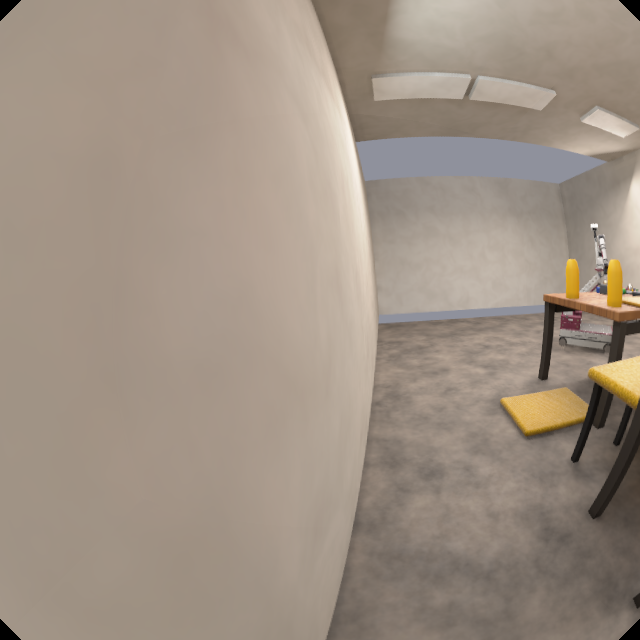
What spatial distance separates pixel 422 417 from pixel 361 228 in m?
1.620

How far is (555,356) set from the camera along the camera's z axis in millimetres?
2143

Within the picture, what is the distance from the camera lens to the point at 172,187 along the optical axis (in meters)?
0.153

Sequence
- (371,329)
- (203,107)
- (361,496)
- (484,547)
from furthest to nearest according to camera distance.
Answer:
1. (371,329)
2. (361,496)
3. (484,547)
4. (203,107)

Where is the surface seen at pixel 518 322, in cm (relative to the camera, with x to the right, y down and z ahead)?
(354.6, 4.5, 378.8)

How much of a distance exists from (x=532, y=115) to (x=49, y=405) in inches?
181.34

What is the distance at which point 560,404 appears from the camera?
1.277 m

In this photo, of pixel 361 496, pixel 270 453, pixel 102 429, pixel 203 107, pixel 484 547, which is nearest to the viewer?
pixel 102 429

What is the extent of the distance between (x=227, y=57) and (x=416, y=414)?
2.035 meters

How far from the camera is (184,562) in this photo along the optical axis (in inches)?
4.54

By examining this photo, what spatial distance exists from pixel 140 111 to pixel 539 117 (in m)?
4.576

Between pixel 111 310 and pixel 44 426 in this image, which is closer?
pixel 44 426

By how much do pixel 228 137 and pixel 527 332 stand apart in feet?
14.484

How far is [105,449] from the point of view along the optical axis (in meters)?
0.093

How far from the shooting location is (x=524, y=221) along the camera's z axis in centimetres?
475.9

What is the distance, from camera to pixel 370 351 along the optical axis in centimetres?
215.9

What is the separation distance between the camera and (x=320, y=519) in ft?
1.477

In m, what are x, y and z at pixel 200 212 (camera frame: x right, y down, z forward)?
(-0.097, -0.087, 0.187)

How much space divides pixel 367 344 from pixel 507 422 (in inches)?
46.07

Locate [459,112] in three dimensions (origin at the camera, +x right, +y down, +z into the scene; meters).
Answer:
(1.874, -2.788, 2.414)

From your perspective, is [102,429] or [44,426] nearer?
[44,426]

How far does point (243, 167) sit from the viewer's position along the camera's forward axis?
0.253 metres

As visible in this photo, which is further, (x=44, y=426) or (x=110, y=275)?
(x=110, y=275)
